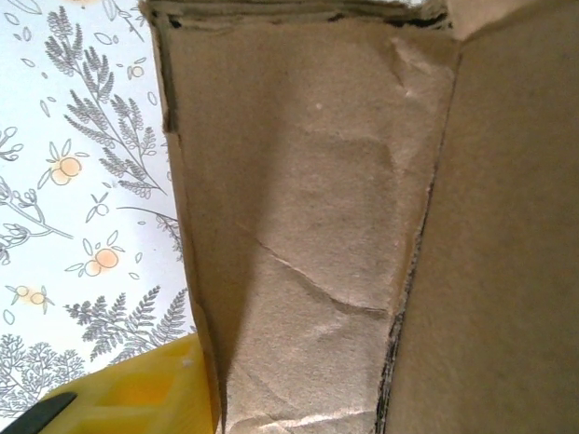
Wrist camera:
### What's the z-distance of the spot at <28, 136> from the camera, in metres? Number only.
0.197

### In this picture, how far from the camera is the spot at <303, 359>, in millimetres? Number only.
83

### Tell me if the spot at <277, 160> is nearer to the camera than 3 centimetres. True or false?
False.

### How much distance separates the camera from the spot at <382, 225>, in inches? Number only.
2.9

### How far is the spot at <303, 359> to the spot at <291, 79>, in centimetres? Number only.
6.0

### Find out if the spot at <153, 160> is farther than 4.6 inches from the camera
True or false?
True.

